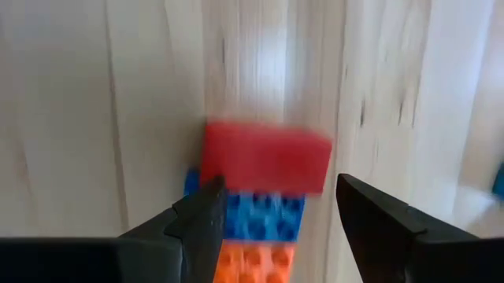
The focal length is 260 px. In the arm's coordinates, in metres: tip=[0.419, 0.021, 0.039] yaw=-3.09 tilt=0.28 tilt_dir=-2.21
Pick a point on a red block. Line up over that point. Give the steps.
Red block: at (266, 159)
Spot straight below the gripper: (276, 180)
Gap right in the image ≈ -0.004 m
Gap up in the image ≈ 0.010 m
Image right, in the arm's axes = (cos(yaw), sin(yaw)) = (cos(-3.09), sin(-3.09)) = (-0.999, -0.052)
Image up, in the arm's axes = (-sin(yaw), cos(yaw)) = (0.052, -0.999)
Move = gap right * image right + gap up * image up = -0.004 * (-0.999, -0.052) + 0.010 * (0.052, -0.999) = (0.005, -0.010) m
New position = tip + move = (0.419, 0.021) + (0.005, -0.010) = (0.424, 0.011) m
Length of the move = sqrt(0.005^2 + (-0.010)^2) = 0.011 m
Already lined up (within 0.02 m)? 0.011 < 0.02, so yes
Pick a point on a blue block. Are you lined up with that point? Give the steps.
Blue block: at (264, 215)
Spot straight below the gripper: (276, 180)
Gap right in the image ≈ -0.003 m
Gap up in the image ≈ -0.021 m
Image right, in the arm's axes = (cos(yaw), sin(yaw)) = (cos(-3.09), sin(-3.09)) = (-0.999, -0.052)
Image up, in the arm's axes = (-sin(yaw), cos(yaw)) = (0.052, -0.999)
Move = gap right * image right + gap up * image up = -0.003 * (-0.999, -0.052) + (-0.021) * (0.052, -0.999) = (0.002, 0.021) m
New position = tip + move = (0.419, 0.021) + (0.002, 0.021) = (0.421, 0.042) m
Length of the move = sqrt(0.002^2 + 0.021^2) = 0.021 m
Lined up (within 0.02 m)? 0.021 >= 0.02, so no
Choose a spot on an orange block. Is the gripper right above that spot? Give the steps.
Orange block: at (253, 263)
Spot straight below the gripper: (276, 180)
Gap right in the image ≈ -0.008 m
Gap up in the image ≈ -0.049 m
Image right, in the arm's axes = (cos(yaw), sin(yaw)) = (cos(-3.09), sin(-3.09)) = (-0.999, -0.052)
Image up, in the arm's axes = (-sin(yaw), cos(yaw)) = (0.052, -0.999)
Move = gap right * image right + gap up * image up = -0.008 * (-0.999, -0.052) + (-0.049) * (0.052, -0.999) = (0.005, 0.049) m
New position = tip + move = (0.419, 0.021) + (0.005, 0.049) = (0.424, 0.070) m
Length of the move = sqrt(0.005^2 + 0.049^2) = 0.049 m
Lined up (within 0.02 m)? 0.049 >= 0.02, so no
